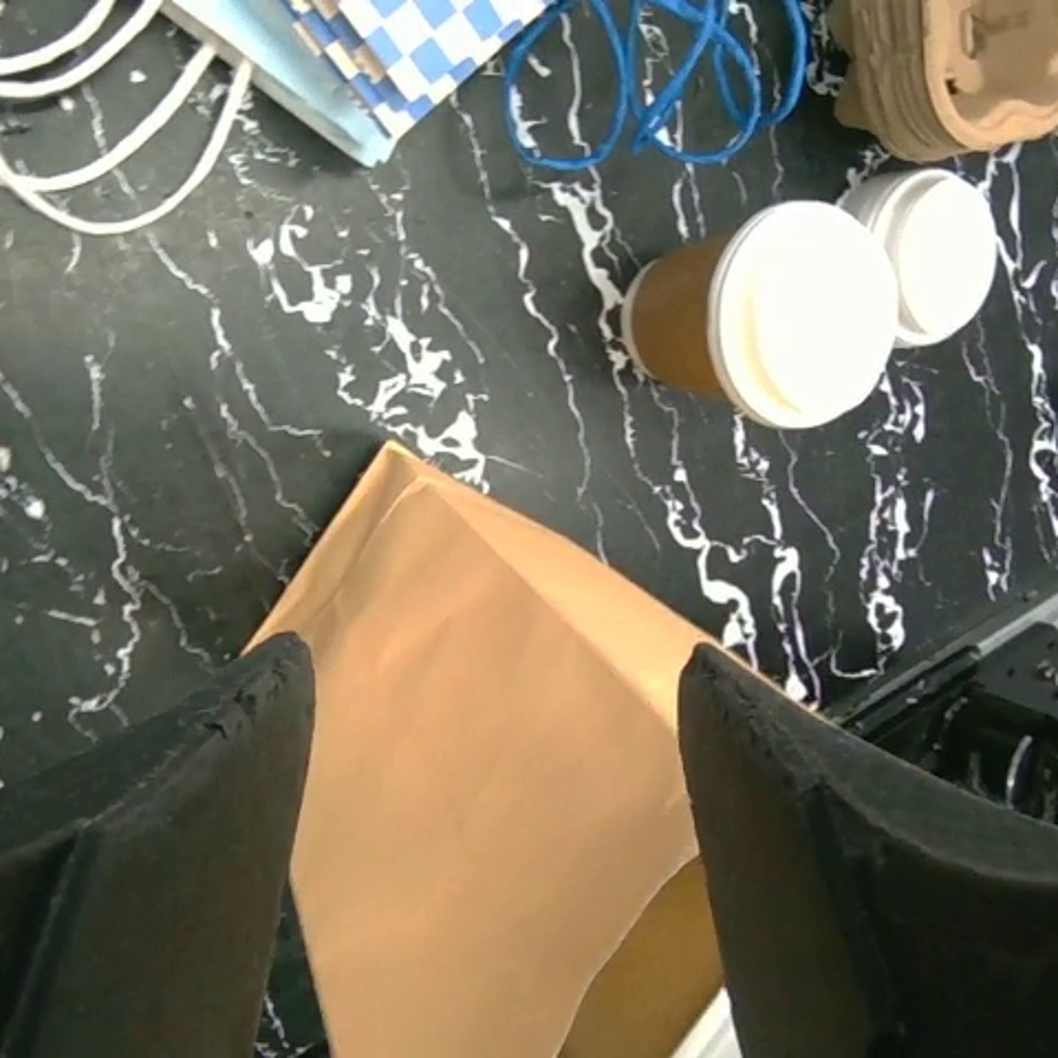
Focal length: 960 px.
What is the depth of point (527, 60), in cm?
40.7
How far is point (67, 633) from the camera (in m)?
0.37
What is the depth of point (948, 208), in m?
0.48
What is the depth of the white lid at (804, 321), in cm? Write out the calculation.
Physical size ≈ 8.8 cm
Endpoints: (804, 201), (804, 426)
Apparent size = 426 - 201 = 225 px
Depth = focal length × physical size / apparent size = 960 × 8.8 / 225 = 37.5 cm
